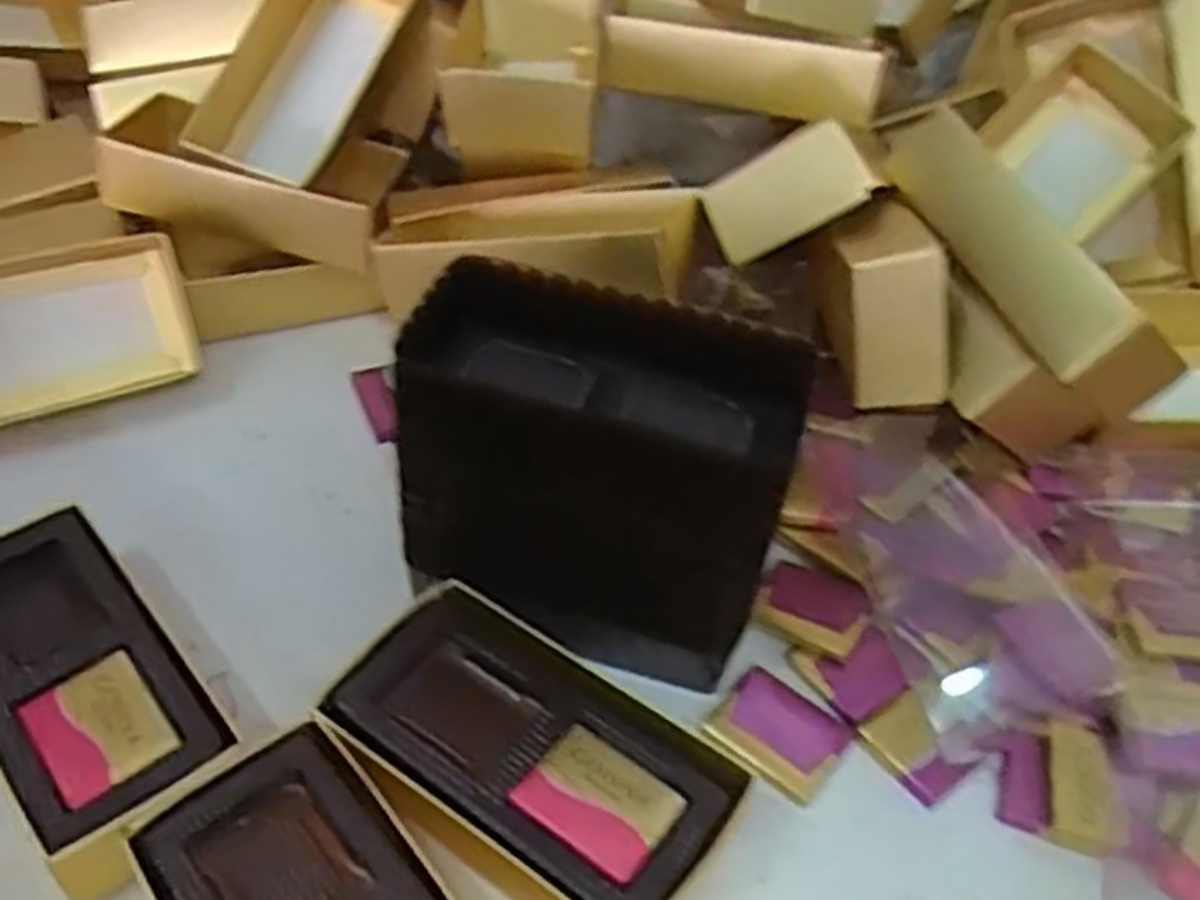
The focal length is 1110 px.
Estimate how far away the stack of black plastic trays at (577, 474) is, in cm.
34.8
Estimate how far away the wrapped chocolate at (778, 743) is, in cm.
35.3
